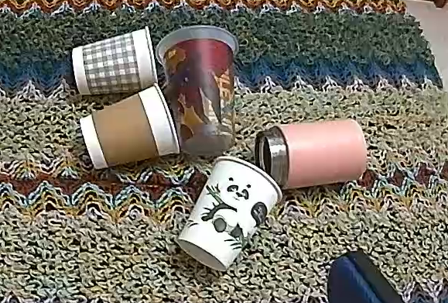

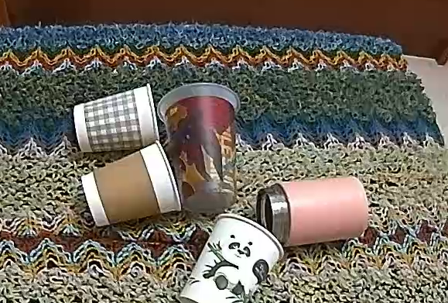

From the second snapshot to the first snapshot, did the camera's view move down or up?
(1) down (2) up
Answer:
1
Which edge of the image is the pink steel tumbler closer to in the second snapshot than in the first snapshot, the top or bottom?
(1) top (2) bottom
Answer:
2
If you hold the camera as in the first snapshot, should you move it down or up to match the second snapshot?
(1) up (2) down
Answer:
1
